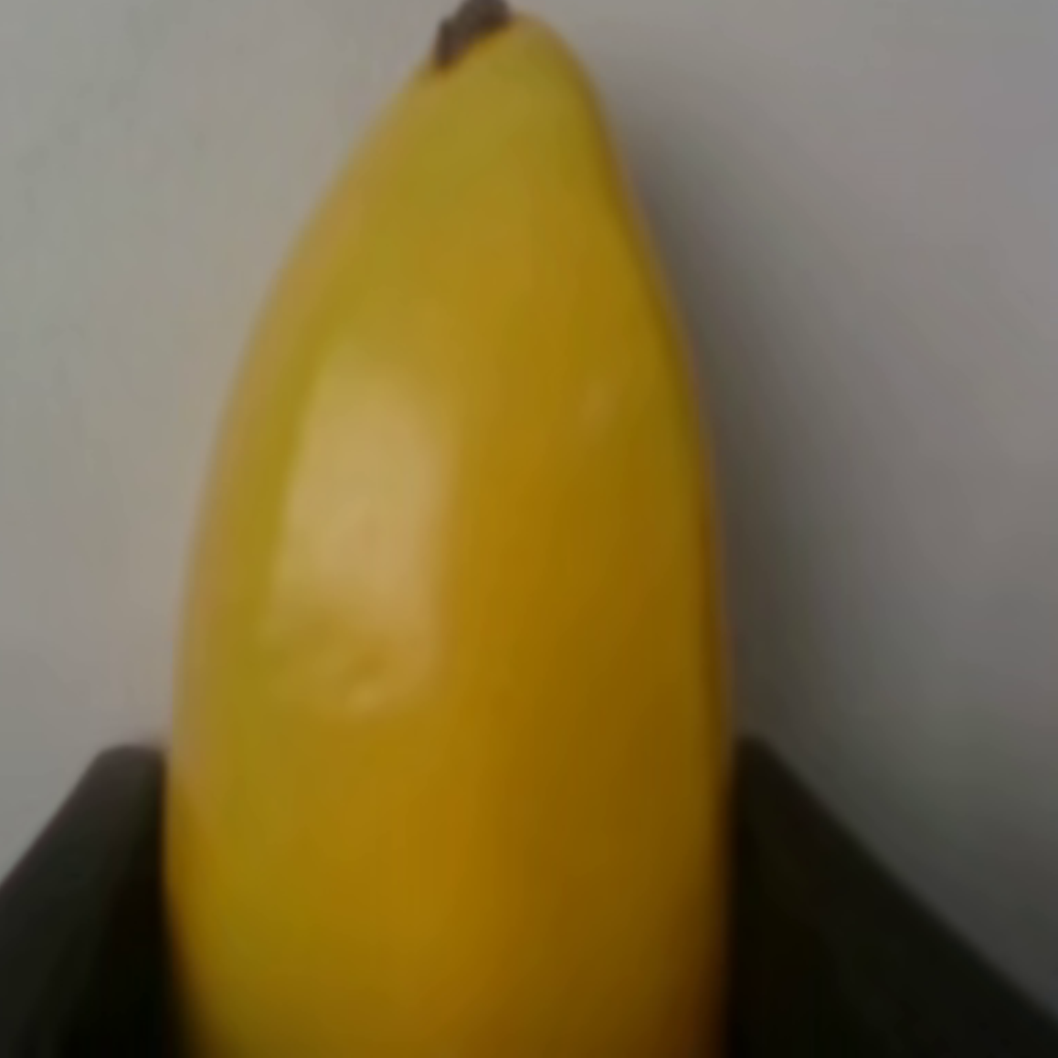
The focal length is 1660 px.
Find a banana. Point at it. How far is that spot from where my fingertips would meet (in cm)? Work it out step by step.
Where the fingertips would meet: pixel (411, 813), depth ≈ 12.4 cm
Banana: pixel (448, 785), depth ≈ 7.7 cm
Forward = object depth - fingertip depth = 7.7 - 12.4 = -4.7 cm
Right of the fingertips ≈ 0.0 cm
Down from the fingertips ≈ -1.3 cm
Total distance = √(forward² + right² + down²) = √((-4.7)² + 0.0² + (-1.3)²) = 4.9 cm
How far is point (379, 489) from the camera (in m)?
0.081
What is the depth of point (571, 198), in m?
0.086
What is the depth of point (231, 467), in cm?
8.8
